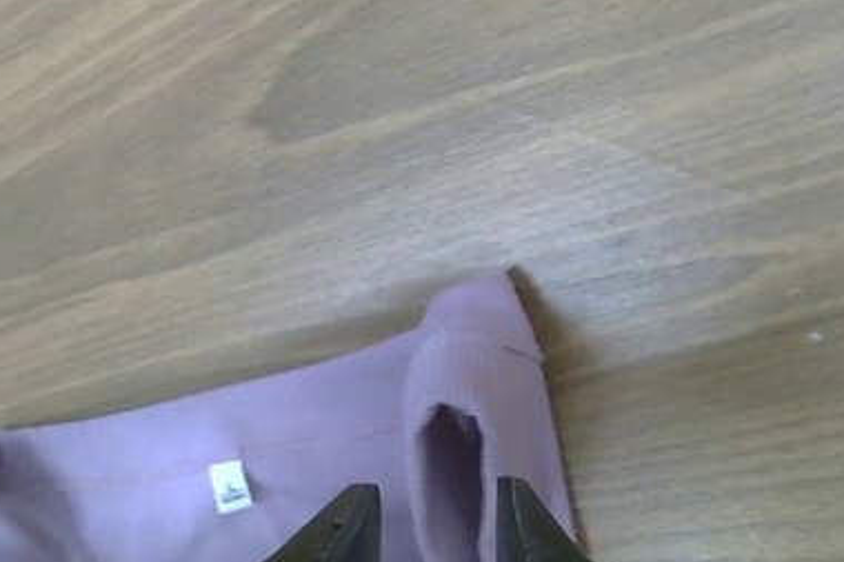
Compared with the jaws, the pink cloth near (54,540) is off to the left.
